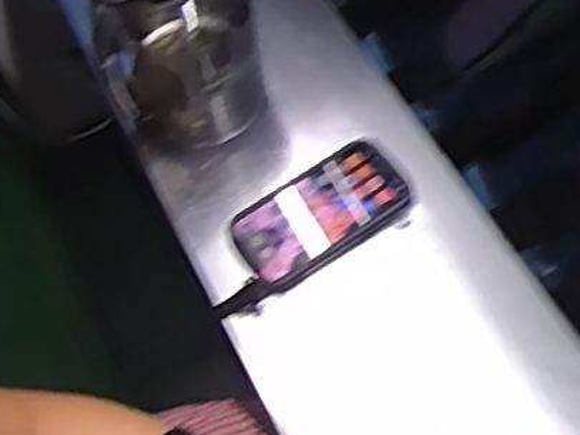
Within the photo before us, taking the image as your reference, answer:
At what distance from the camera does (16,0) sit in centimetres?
127.5

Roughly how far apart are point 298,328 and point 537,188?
266 mm

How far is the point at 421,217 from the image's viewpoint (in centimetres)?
69.6

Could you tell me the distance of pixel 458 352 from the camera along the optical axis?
2.160 ft

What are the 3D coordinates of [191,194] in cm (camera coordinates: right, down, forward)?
(-8.9, -2.1, 73.2)

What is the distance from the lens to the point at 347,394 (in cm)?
67.5

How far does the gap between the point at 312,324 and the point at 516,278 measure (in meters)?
0.17

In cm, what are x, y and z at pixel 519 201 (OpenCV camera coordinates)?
(21.7, -1.5, 75.5)

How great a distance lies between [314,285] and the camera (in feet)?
2.25

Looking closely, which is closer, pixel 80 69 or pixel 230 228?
pixel 230 228

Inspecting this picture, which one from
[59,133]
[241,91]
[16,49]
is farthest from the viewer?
[59,133]

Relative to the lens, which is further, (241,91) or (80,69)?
(80,69)

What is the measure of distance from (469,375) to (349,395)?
10.1cm

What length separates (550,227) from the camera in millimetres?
743

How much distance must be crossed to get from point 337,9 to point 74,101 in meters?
0.74

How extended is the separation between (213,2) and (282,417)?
1.124 ft

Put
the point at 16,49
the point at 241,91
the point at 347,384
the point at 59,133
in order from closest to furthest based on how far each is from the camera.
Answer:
the point at 347,384 → the point at 241,91 → the point at 16,49 → the point at 59,133

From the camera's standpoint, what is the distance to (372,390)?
672 millimetres

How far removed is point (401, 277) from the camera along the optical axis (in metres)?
0.68

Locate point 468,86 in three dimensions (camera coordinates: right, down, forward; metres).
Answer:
(0.181, -0.133, 0.812)

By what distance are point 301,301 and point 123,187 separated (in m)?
1.02

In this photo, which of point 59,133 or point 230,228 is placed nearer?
point 230,228

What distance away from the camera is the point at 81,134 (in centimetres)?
154.7
